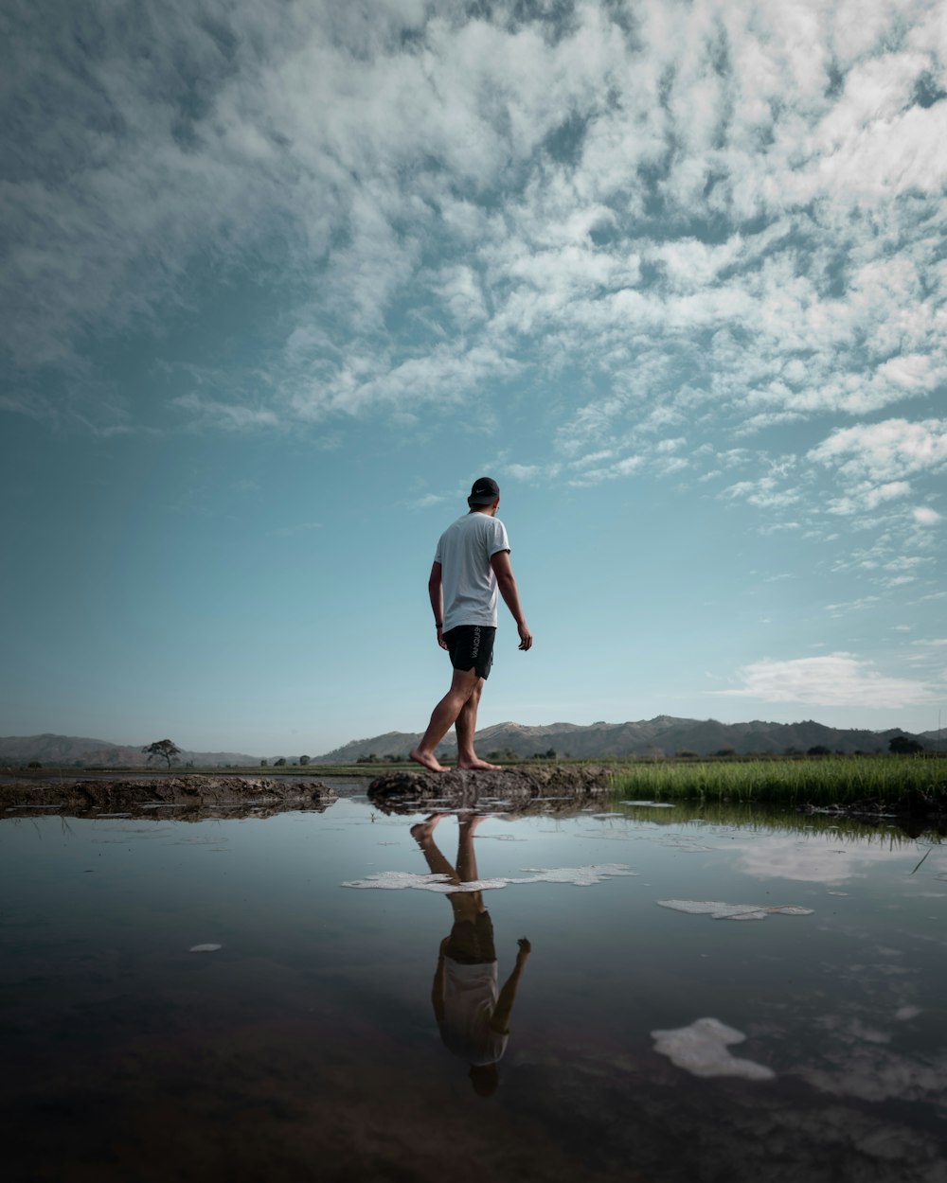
width of the man at (470, 619) in scene (centimeters):
53
depth at the man at (470, 619) (centimeters):
475
length (the man at (470, 619)) (centimeters):
169
